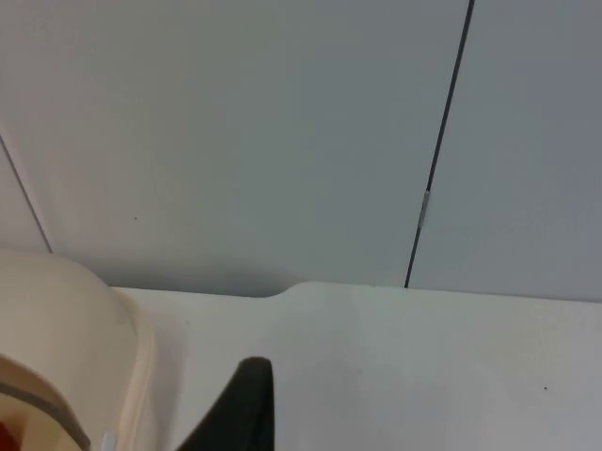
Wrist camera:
Which one is more distant from the lens: the spot at column 493, row 377 or the spot at column 287, row 89? The spot at column 493, row 377.
What depth would a depth sensor at the camera report for the spot at column 388, row 63? No need to be exact. About 42 cm.
How much distance separates the camera from the spot at column 202, row 93? No need to be exact. About 46 cm.
Give me the depth of the spot at column 311, row 157. No need to be exact. About 50 cm.
Let me know the depth of the spot at column 430, row 208. No need to be exact. About 53 cm.
What's the distance to the spot at column 395, row 418 from the camera position? No need to be exact. About 53 cm.
How far is the spot at column 388, row 63 from the spot at column 493, row 377? No need to be exact. About 32 cm.
